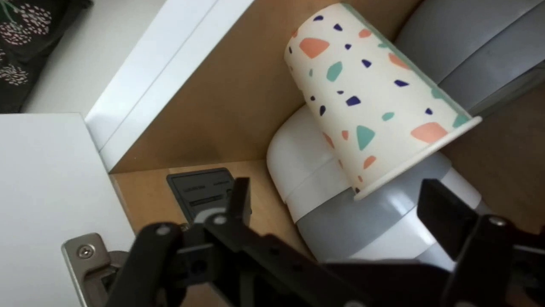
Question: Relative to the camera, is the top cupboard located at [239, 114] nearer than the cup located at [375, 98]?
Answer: no

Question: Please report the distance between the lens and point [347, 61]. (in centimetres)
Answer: 18.4

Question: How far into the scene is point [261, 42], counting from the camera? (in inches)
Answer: 7.7

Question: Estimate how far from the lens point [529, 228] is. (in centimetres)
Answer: 37.4

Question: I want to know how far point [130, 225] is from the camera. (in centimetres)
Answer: 21.6

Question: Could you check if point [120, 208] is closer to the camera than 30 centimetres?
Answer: yes

